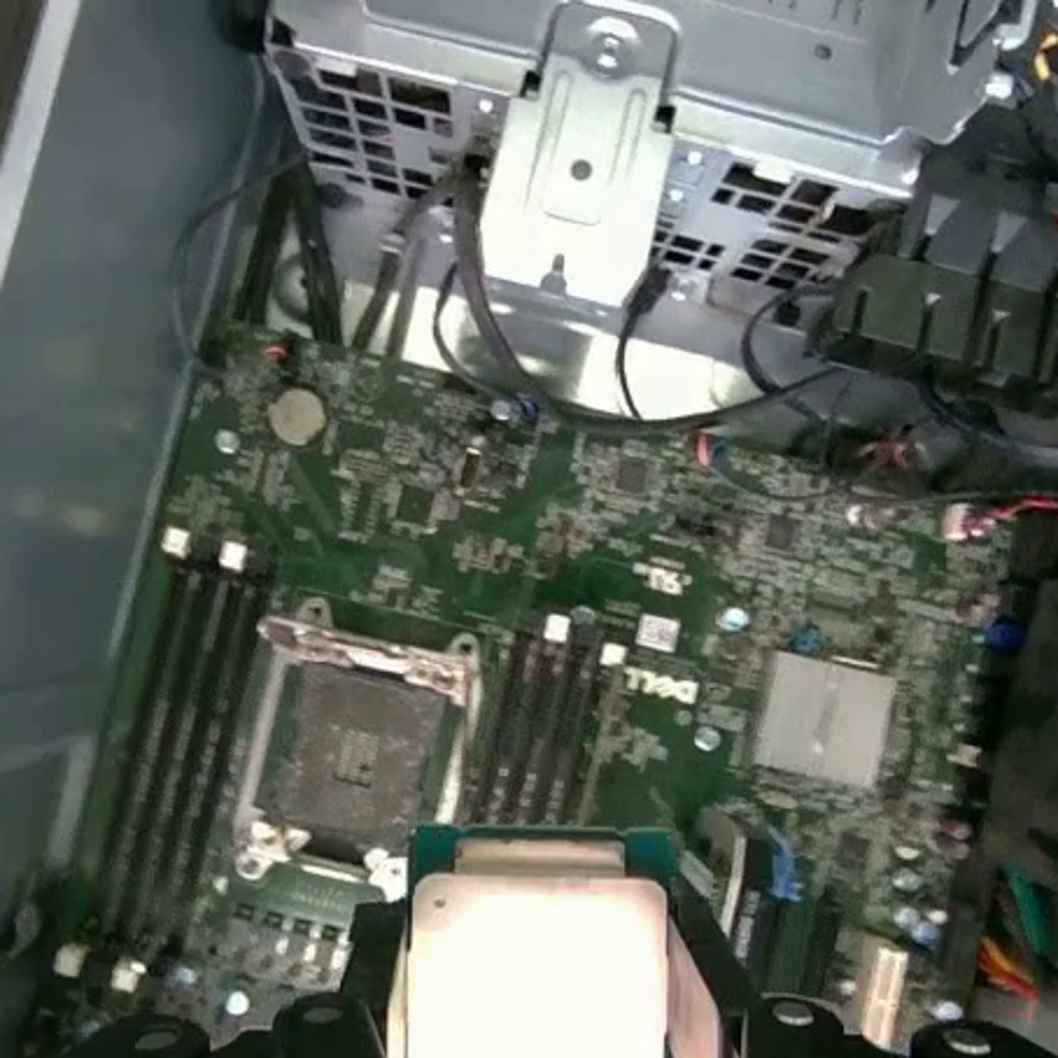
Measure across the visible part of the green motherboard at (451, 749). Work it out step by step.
Physical size ≈ 30.5 cm
Opposite edges: (121, 675), (954, 862)
Size in pixels = sqrt((954 - 121)^2 + (862 - 675)^2) = 854 px
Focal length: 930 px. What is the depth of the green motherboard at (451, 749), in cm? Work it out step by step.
Distance from the camera = focal length * physical size / size in pixels = 930 * 30.5 / 854 = 33.2 cm
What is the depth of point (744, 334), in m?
0.330
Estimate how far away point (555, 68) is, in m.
0.261
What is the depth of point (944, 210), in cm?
26.2
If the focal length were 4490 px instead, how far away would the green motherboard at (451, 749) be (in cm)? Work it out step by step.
Distance from the camera = focal length * physical size / size in pixels = 4490 * 30.5 / 854 = 160.4 cm
